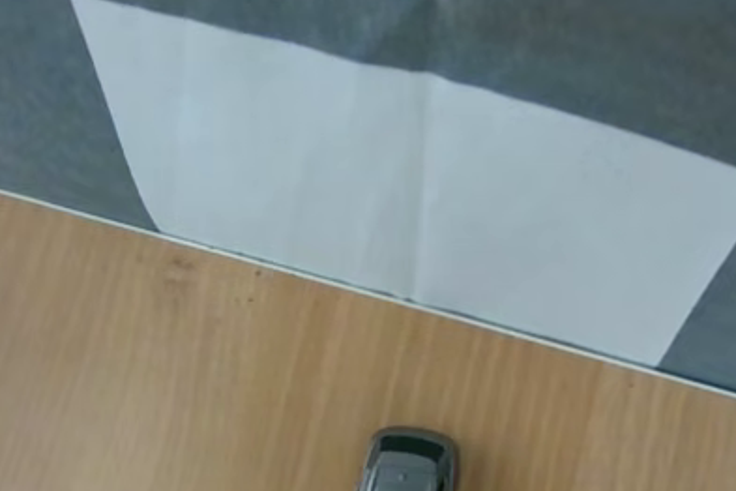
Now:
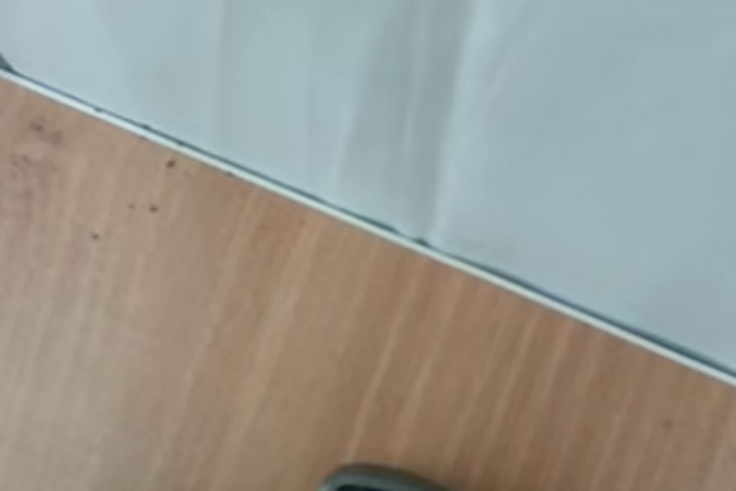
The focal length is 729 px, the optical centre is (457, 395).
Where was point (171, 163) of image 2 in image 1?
[257, 273]
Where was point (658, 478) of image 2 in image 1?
[562, 418]
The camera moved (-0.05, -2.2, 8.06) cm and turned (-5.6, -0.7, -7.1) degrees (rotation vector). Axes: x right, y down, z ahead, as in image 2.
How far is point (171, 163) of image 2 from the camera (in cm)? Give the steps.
In image 1: (257, 273)
Lens distortion: small
Without the rotation = (257, 273) rotated by (5.6, 0.7, 7.1) degrees = (283, 175)
Disparity in x = 283 - 171 = 112 px
Pixels from centre = 283 - 457 = -174 px
Depth = (focal length * move right - pixels from centre * move ahead) / disparity = (729 * (-0.05) - (-174) * 8.06) / 112 = (-36.45 - (-1402.44)) / 112 = 1365.99 / 112 = 12.2 cm
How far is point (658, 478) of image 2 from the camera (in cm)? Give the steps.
In image 1: (562, 418)
Lens distortion: small
Without the rotation = (562, 418) rotated by (5.6, 0.7, 7.1) degrees = (572, 360)
Disparity in y = 360 - 478 = -118 px
Pixels from centre = 360 - 395 = -35 px
Depth = (focal length * move down - pixels from centre * move ahead) / disparity = (729 * (-2.2) - (-35) * 8.06) / (-118) = (-1603.8 - (-282.1)) / (-118) = -1321.7 / (-118) = 11.2 cm
